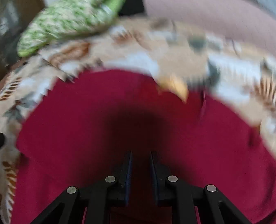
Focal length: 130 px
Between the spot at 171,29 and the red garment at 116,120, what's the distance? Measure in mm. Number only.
308
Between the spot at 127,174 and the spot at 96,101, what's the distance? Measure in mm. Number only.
114
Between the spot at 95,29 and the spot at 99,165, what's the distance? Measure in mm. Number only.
369
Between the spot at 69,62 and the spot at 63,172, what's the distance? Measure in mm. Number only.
245
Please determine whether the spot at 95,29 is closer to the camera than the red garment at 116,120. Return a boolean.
False
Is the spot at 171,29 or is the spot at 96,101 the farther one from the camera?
spot at 171,29
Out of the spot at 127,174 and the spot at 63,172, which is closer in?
spot at 127,174
